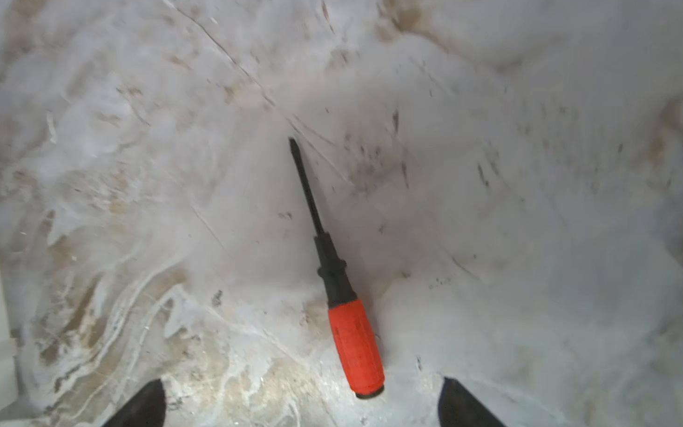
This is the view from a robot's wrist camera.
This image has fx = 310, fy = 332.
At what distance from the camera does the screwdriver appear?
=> Around 6.1in.
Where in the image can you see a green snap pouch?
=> I can't see the green snap pouch here.
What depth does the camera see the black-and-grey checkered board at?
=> I'd need a view that shows the black-and-grey checkered board, and this one doesn't.
